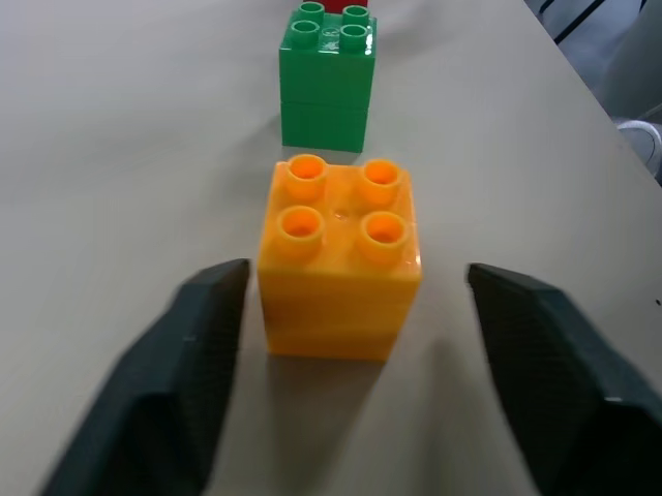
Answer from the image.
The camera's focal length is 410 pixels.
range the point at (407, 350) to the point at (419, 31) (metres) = 0.187
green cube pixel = (326, 89)
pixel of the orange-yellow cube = (339, 259)
